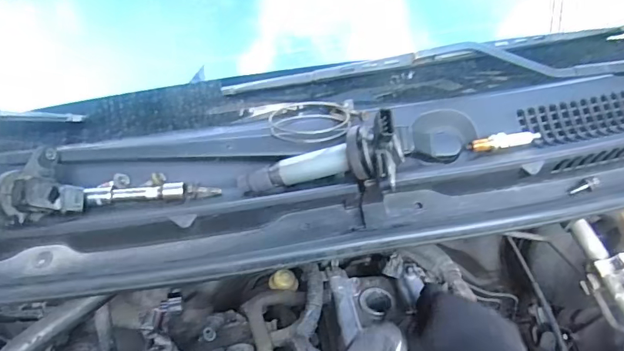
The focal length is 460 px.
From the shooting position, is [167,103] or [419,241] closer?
[419,241]

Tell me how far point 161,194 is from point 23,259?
12.2 cm

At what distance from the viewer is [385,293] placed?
2.088 feet

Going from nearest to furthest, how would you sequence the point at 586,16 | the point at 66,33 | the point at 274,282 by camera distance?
the point at 274,282
the point at 586,16
the point at 66,33

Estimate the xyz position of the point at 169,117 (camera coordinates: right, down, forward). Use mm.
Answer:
(-138, -57, 449)

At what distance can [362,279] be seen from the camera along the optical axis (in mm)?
643

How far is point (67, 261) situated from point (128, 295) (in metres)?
0.302

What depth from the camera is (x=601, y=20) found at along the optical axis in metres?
1.561

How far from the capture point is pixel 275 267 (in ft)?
1.216

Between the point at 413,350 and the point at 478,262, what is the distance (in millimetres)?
360

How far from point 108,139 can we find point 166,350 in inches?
8.49

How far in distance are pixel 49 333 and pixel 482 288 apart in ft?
2.177

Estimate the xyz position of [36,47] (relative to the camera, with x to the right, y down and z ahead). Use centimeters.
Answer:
(-143.7, -67.0, 242.3)

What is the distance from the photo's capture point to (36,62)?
95.62 inches

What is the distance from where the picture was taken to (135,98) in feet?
1.483

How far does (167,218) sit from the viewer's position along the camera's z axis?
1.208ft

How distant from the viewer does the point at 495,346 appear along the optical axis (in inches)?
16.29

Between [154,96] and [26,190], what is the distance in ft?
0.476

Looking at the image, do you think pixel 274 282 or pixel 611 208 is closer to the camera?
pixel 611 208

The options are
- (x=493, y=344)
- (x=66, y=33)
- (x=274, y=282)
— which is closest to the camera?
(x=493, y=344)

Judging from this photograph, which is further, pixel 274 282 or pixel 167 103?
pixel 274 282

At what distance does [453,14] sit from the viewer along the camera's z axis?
8.431ft

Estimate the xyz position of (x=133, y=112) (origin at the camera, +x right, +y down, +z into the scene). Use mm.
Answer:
(-174, -61, 450)
